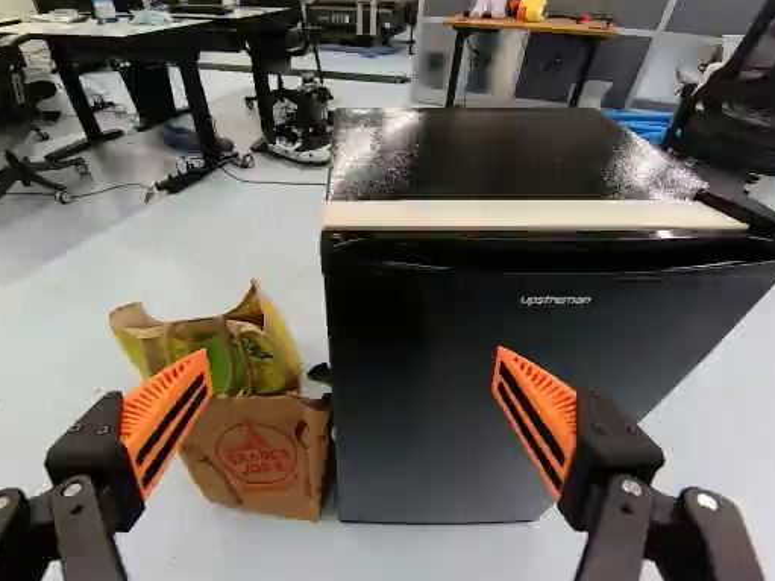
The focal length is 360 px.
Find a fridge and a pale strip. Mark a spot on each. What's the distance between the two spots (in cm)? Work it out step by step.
Fridge: at (478, 304), depth ≈ 35.9 cm
Pale strip: at (531, 216), depth ≈ 34.9 cm
Difference in the image plane ≈ 9.9 cm
Depth difference = 35.9 - 34.9 = 1.0 cm
Total distance = √(difference in the image plane² + depth difference²) = √(9.9² + 1.0²) = 10.0 cm
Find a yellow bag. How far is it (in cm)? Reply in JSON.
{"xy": [144, 336], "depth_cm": 92.1}
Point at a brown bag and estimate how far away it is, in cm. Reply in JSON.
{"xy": [255, 461], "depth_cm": 76.7}
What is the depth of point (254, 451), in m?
0.758
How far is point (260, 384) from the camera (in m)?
1.025
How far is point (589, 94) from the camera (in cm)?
252.0
